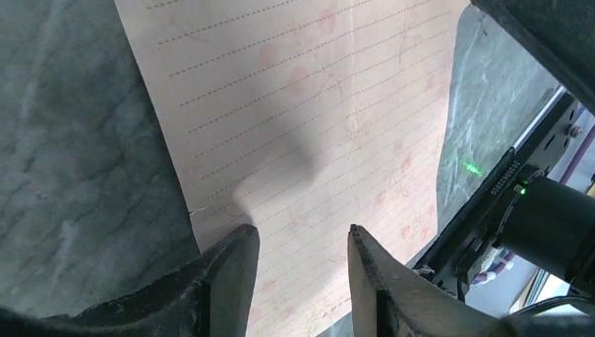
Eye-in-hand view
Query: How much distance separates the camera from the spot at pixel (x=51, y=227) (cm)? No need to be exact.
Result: 10 centimeters
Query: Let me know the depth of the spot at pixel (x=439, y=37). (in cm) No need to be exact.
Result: 18 centimeters
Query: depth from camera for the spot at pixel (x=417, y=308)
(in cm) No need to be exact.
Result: 8 centimeters
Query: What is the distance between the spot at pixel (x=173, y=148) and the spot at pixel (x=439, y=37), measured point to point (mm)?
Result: 124 millimeters
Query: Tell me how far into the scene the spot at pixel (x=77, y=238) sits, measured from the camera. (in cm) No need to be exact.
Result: 11 centimeters
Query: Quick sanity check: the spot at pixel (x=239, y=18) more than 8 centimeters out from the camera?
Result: yes
